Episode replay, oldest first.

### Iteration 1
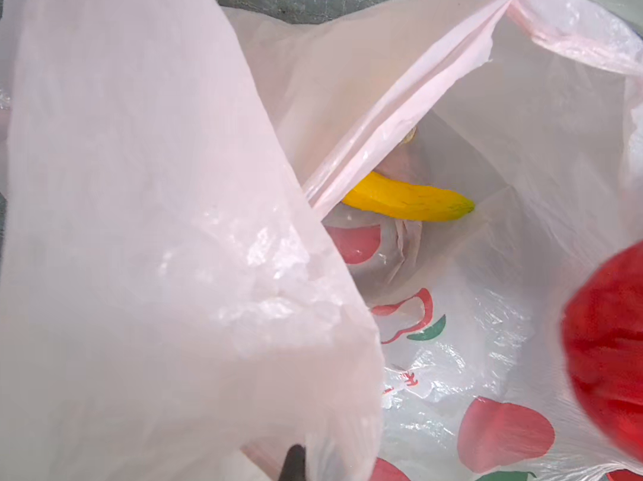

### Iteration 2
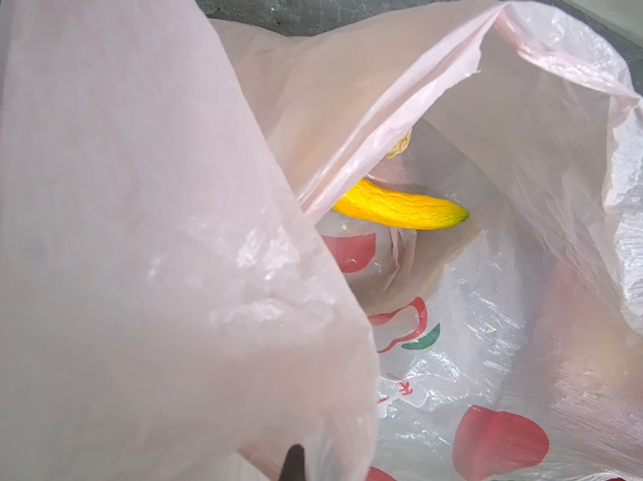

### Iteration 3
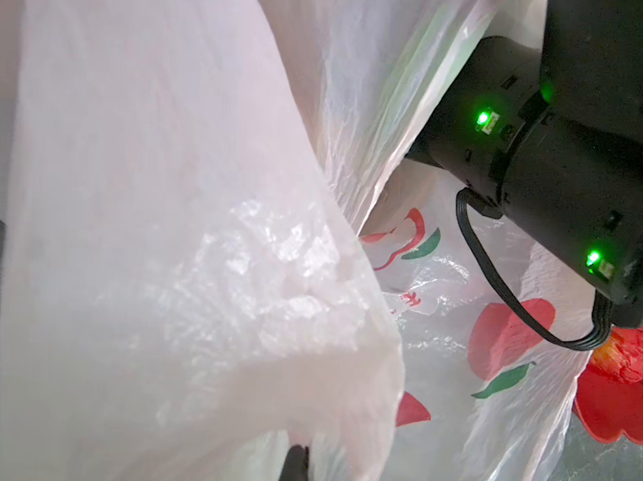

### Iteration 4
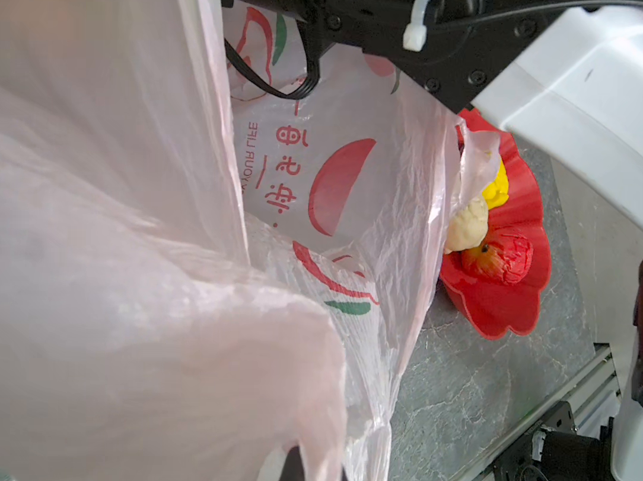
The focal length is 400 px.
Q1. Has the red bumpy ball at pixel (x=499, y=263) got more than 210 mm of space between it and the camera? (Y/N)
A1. Y

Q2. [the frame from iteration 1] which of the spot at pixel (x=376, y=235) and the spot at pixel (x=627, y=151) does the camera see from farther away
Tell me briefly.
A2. The more distant is the spot at pixel (x=376, y=235).

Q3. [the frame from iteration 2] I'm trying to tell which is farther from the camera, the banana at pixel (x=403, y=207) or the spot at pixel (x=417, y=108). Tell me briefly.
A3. the banana at pixel (x=403, y=207)

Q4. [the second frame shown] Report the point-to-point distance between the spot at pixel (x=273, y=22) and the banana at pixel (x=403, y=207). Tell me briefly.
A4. About 189 mm apart.

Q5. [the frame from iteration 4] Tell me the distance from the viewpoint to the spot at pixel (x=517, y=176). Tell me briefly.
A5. 481 mm from the camera.

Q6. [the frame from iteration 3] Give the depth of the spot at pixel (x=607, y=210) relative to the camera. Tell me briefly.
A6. Maybe 118 mm.

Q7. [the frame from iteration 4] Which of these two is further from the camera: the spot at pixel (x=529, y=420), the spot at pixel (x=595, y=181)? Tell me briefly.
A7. That's the spot at pixel (x=529, y=420).

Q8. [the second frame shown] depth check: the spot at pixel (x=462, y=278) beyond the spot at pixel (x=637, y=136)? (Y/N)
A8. Y

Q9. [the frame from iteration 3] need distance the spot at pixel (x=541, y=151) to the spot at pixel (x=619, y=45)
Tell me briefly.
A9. Best guess: 39 mm.

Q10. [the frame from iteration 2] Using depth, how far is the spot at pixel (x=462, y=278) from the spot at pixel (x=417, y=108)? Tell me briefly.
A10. About 202 mm apart.

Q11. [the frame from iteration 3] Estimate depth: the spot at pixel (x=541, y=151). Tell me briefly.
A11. 127 mm, roughly.

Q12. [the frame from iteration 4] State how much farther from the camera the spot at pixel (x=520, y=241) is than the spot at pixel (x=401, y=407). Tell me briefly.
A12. Close to 70 mm.

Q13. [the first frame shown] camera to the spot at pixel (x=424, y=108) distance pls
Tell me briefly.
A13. Roughly 111 mm from the viewpoint.

